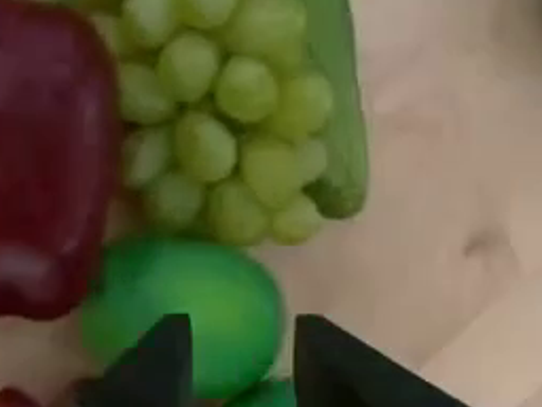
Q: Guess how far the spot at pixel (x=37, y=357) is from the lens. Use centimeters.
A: 20.5
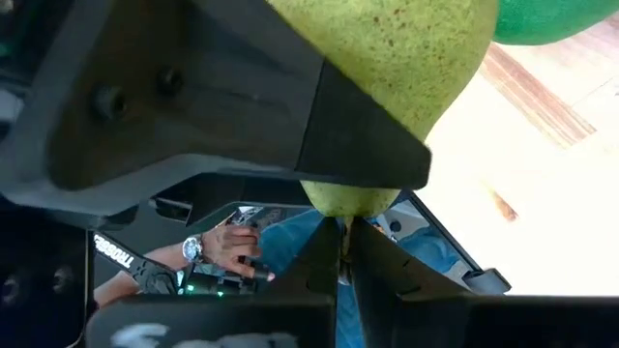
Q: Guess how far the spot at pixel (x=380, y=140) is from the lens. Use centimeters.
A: 8.3
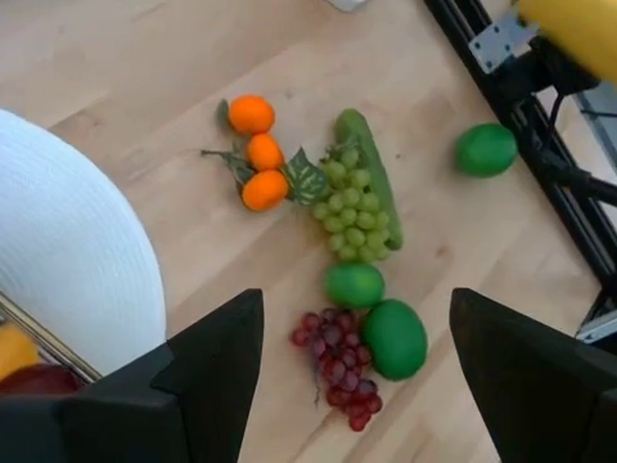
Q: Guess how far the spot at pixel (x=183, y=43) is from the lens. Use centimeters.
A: 41.4
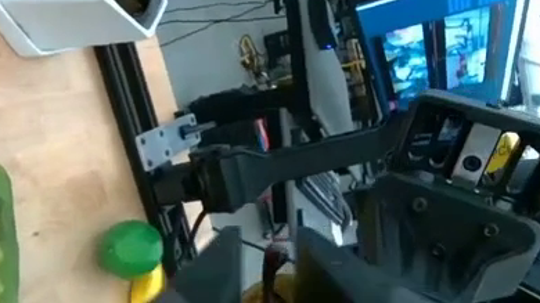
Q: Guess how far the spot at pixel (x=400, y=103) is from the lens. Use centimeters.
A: 160.0
